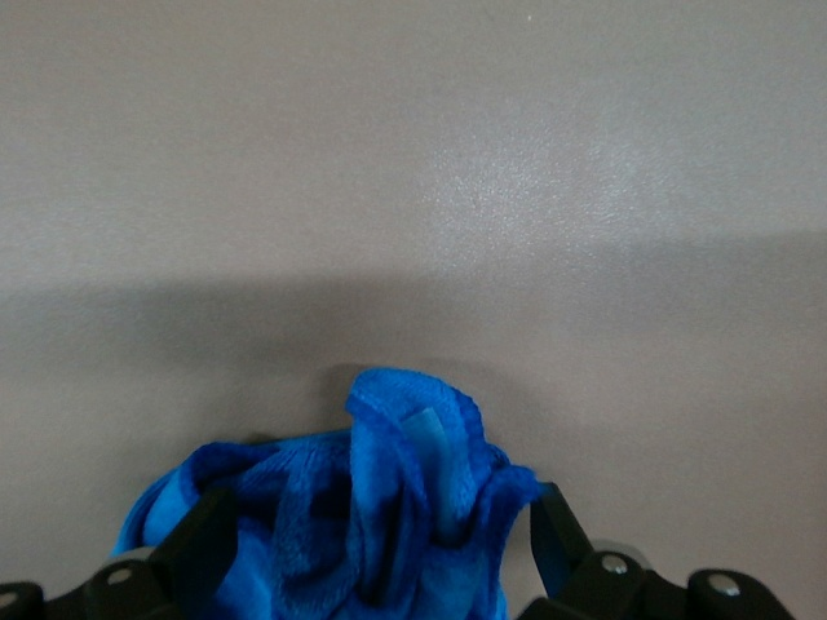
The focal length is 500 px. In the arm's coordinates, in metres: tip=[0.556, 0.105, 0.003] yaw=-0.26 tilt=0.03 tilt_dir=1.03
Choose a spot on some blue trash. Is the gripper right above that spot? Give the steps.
Blue trash: at (344, 523)
Spot straight below the gripper: (383, 493)
Gap right in the image ≈ -0.010 m
Gap up in the image ≈ 0.002 m
Image right, in the arm's axes = (cos(yaw), sin(yaw)) = (cos(-0.26), sin(-0.26)) = (0.966, -0.257)
Image up, in the arm's axes = (-sin(yaw), cos(yaw)) = (0.257, 0.966)
Move = gap right · image right + gap up · image up = -0.010 · (0.966, -0.257) + 0.002 · (0.257, 0.966) = (-0.009, 0.005) m
Goal = tip + move = (0.556, 0.105) + (-0.009, 0.005) = (0.547, 0.110) m
Distance to move = √((-0.009)² + 0.005²) = 0.010 m
Lined up (within 0.02 m)? 0.010 < 0.02, so yes
